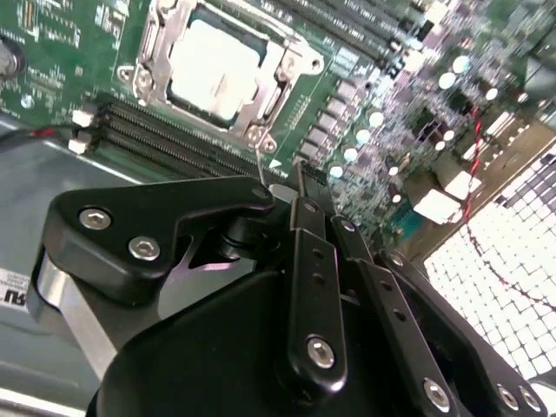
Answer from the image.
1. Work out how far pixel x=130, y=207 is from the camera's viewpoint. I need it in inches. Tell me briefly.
Estimated at 3.2 inches.
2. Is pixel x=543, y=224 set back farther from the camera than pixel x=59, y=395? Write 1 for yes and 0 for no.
1
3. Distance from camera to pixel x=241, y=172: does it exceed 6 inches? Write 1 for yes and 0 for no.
1
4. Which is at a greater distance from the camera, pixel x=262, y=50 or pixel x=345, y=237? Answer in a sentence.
Pixel x=262, y=50 is more distant.
